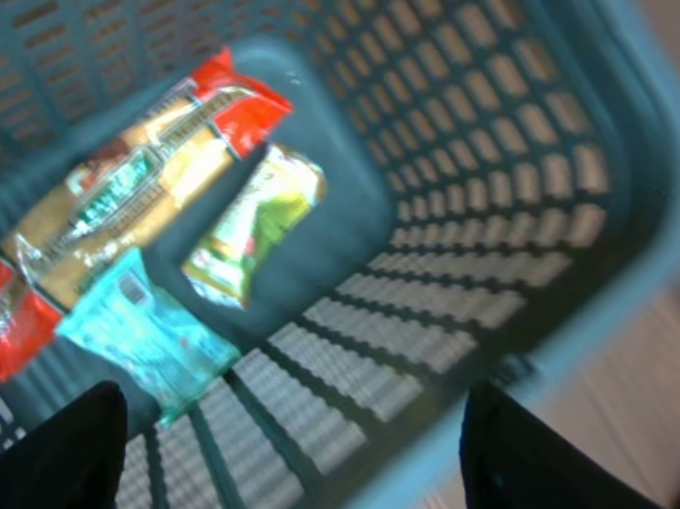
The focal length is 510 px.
By how much, and which way, is the basket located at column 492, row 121 off to the side of the gripper? Report lengths in meters.
0.134 m right
What's the approach distance from the fingertips to the basket? Report lengths in meters.
Approximately 0.255 m
